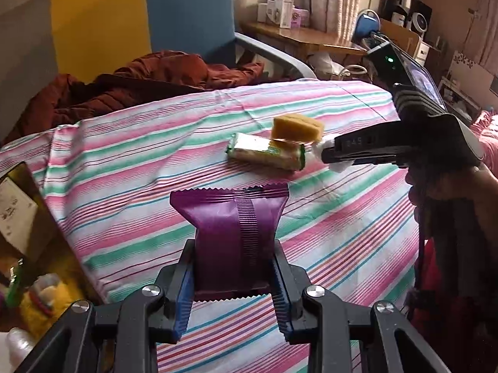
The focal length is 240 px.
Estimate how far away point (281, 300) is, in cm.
8.0
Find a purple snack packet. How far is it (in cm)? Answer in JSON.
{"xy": [232, 233], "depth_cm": 10.7}
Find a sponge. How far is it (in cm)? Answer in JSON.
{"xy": [297, 127], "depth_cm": 31.7}
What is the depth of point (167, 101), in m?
0.435
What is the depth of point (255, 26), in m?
1.055
